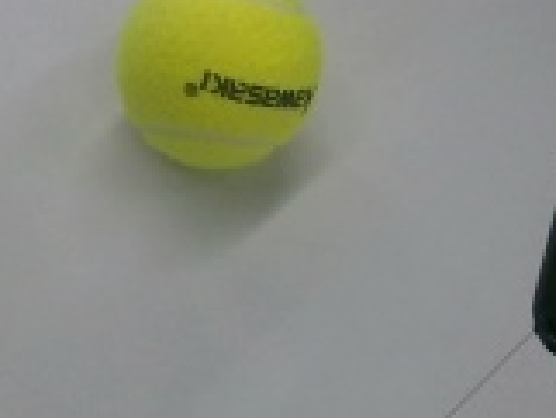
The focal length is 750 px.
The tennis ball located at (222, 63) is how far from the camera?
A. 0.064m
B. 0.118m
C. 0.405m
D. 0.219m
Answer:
D
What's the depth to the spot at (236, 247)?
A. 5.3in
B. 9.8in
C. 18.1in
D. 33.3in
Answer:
B
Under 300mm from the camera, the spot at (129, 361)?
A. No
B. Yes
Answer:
B
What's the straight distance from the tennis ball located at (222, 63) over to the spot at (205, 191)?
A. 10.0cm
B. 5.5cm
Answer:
B
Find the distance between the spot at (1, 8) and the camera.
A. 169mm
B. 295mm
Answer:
B
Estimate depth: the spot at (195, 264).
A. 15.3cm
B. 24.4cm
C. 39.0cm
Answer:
B
